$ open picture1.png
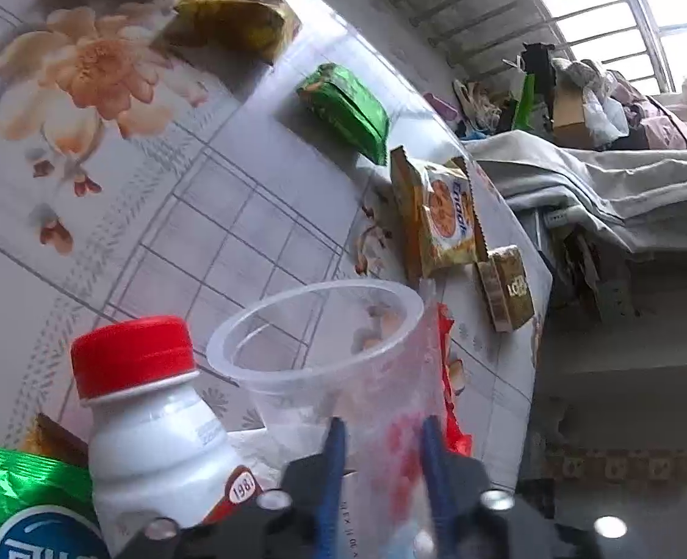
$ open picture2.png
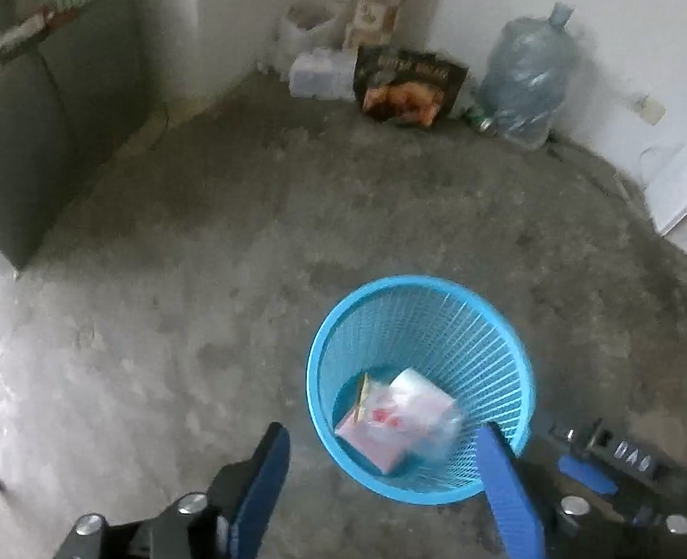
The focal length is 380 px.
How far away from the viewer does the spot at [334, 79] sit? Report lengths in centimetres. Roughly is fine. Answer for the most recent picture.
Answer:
The camera is separated from the spot at [334, 79] by 94 cm.
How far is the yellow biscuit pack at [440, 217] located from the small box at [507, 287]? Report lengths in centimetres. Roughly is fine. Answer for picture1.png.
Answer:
distance from the yellow biscuit pack at [440, 217] to the small box at [507, 287] is roughly 11 cm
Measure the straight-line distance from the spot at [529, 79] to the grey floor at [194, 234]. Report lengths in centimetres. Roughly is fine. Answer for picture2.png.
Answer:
The straight-line distance between the spot at [529, 79] and the grey floor at [194, 234] is 93 cm.
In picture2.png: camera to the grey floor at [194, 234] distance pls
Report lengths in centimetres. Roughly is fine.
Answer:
The grey floor at [194, 234] is at a depth of 68 cm.
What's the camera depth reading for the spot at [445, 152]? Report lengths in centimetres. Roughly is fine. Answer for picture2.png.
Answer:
The z-distance from the camera to the spot at [445, 152] is 92 cm.
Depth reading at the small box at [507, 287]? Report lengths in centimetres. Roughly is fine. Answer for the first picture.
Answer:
The distance from the camera to the small box at [507, 287] comes out to 32 cm.
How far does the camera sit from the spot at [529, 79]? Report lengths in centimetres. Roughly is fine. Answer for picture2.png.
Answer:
The camera depth at the spot at [529, 79] is 85 cm.
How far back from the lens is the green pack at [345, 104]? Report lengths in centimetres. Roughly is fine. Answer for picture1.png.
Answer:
The camera depth at the green pack at [345, 104] is 22 cm.
